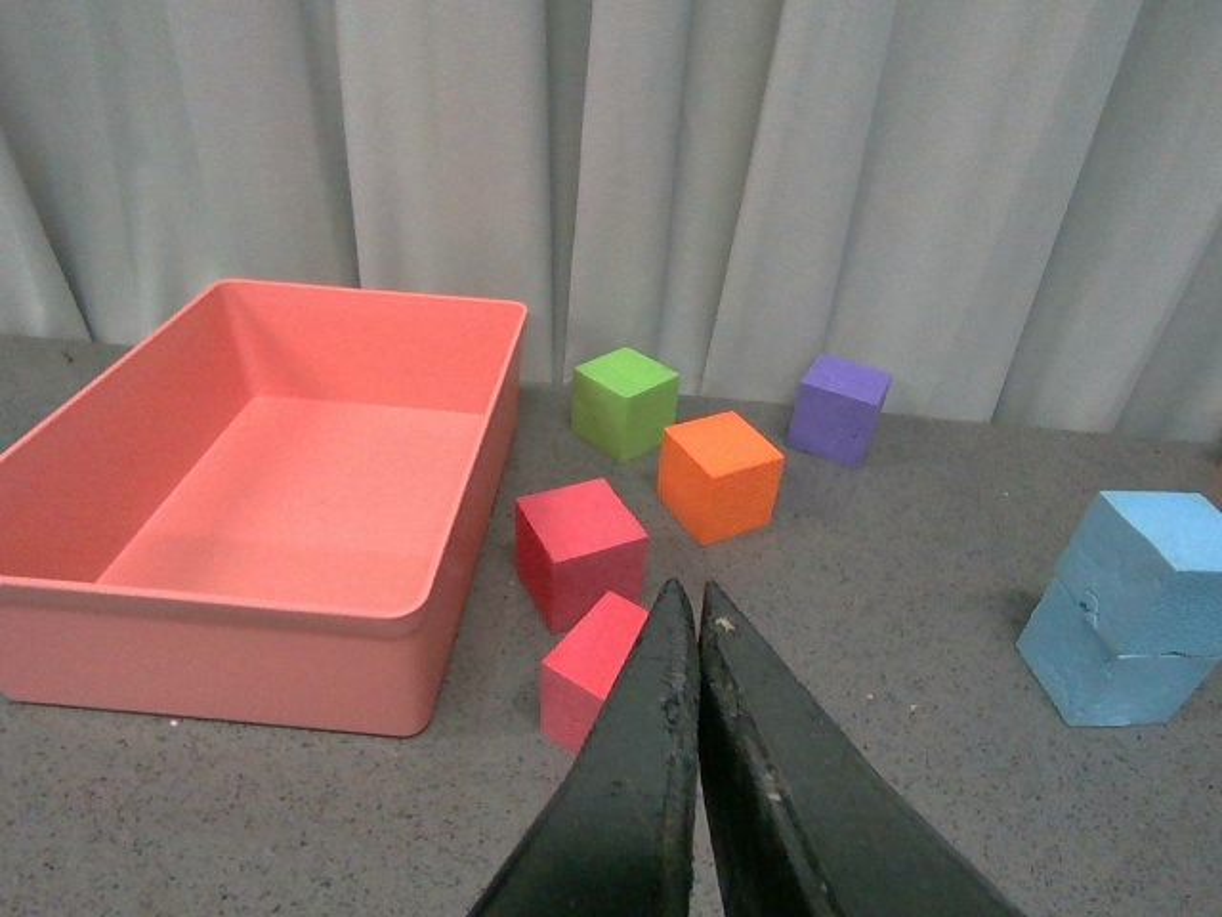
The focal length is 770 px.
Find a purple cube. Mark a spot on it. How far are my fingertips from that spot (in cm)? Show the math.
Where the fingertips would meet: pixel (686, 608), depth ~ 10.2 cm
Purple cube: pixel (842, 392), depth ~ 59.1 cm
Forward = object depth - fingertip depth = 59.1 - 10.2 = 48.9 cm
Right of the fingertips ~ 17.1 cm
Down from the fingertips ~ -7.8 cm
Straight-line distance = sqrt(forward**2 + right**2 + down**2) = sqrt(48.9**2 + 17.1**2 + (-7.8)**2) = 52.4 cm
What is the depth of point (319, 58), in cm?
57.4
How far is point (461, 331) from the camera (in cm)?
60.1
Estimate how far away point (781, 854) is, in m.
0.064
